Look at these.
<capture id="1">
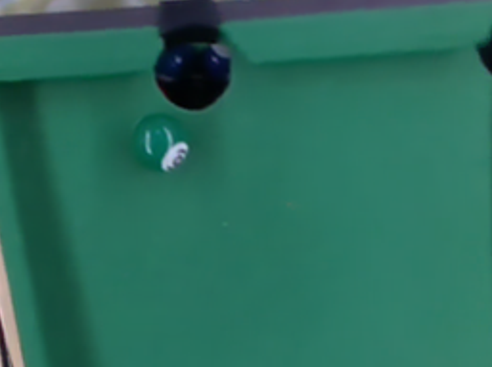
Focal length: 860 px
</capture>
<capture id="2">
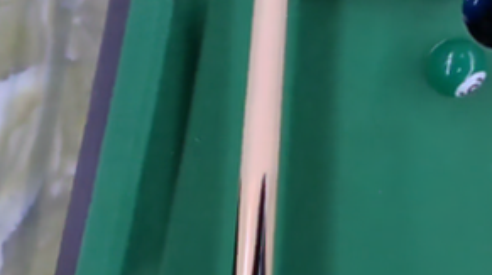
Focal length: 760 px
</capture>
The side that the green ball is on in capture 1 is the left.
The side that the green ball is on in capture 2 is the right.
